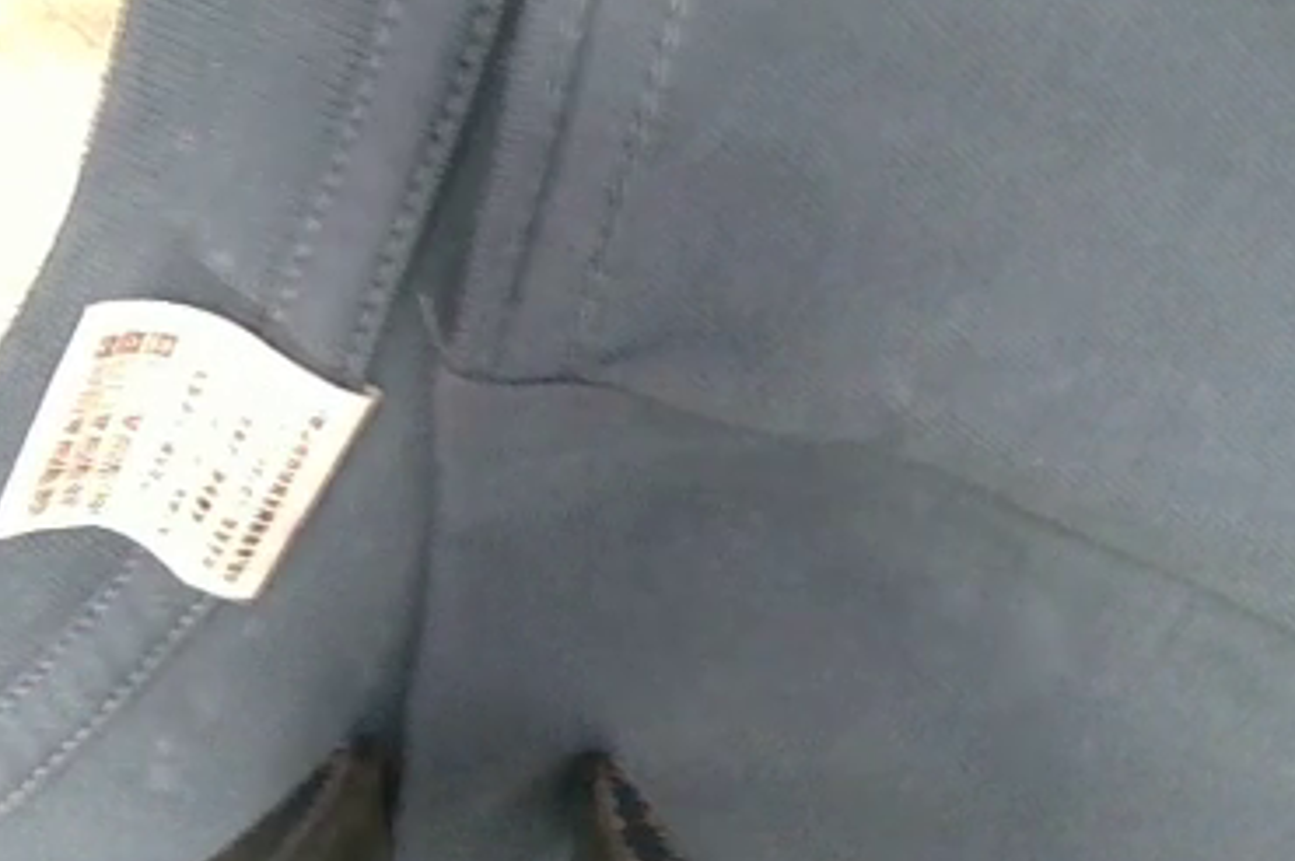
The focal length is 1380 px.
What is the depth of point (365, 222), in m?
0.13
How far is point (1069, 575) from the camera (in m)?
0.15
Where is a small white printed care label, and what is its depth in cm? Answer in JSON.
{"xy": [187, 439], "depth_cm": 13.7}
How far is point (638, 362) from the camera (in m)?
0.14
